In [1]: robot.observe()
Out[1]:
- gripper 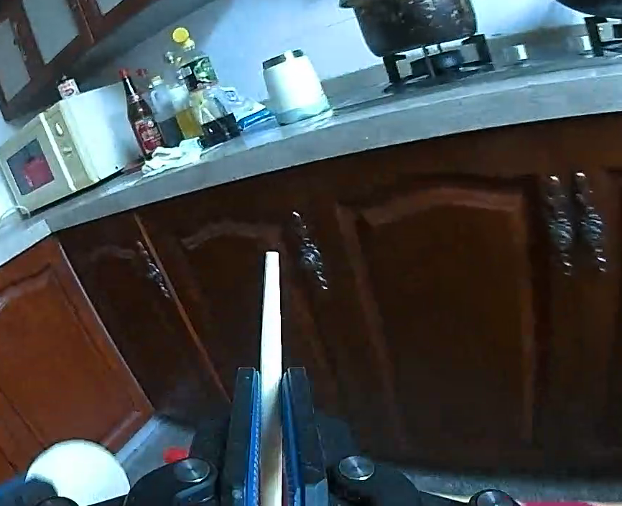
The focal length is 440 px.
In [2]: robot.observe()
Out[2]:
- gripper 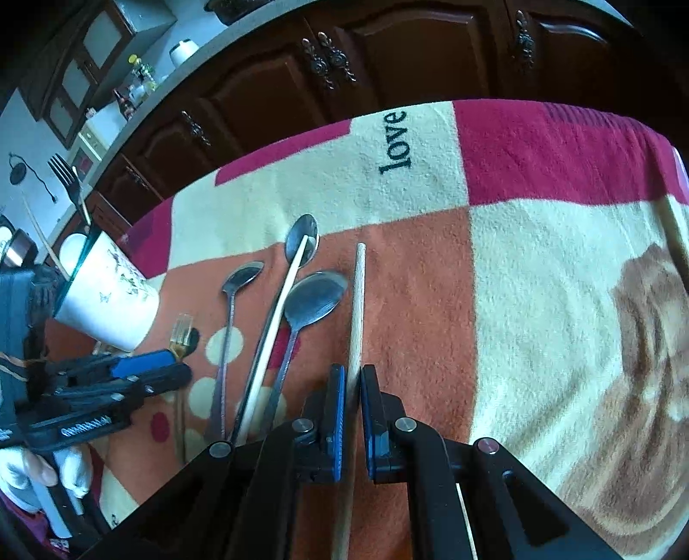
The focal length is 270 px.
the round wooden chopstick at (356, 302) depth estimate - 147 millimeters
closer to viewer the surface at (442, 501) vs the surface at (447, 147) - the surface at (442, 501)
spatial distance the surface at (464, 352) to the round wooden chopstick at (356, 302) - 64 millimeters
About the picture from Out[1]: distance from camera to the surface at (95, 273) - 1059 millimeters
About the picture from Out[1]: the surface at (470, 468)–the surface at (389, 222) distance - 582 millimeters
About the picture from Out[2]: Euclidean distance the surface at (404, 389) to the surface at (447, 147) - 162 millimeters
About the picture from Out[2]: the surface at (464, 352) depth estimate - 121 millimeters
